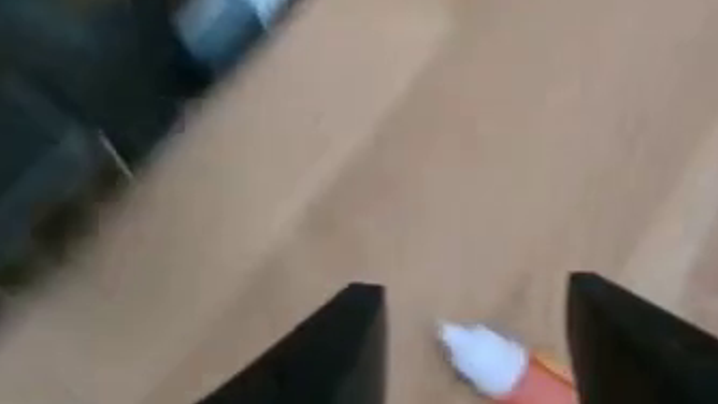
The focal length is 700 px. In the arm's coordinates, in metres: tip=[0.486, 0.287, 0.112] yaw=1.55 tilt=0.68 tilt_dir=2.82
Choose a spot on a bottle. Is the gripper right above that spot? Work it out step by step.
Bottle: pixel (506, 381)
Going straight down, the gripper lands at: (366, 337)
Offset right in the image ≈ 0.038 m
Offset up in the image ≈ -0.012 m
Image right, in the arm's axes = (cos(yaw), sin(yaw)) = (cos(1.55), sin(1.55)) = (0.021, 1.000)
Image up, in the arm's axes = (-sin(yaw), cos(yaw)) = (-1.000, 0.021)
Move = offset right * image right + offset up * image up = 0.038 * (0.021, 1.000) + (-0.012) * (-1.000, 0.021) = (0.013, 0.038) m
Goal = tip + move = (0.486, 0.287) + (0.013, 0.038) = (0.499, 0.325) m
Distance to move = sqrt(0.013^2 + 0.038^2) = 0.040 m
Lined up (within 0.02 m)? 0.040 >= 0.02, so no
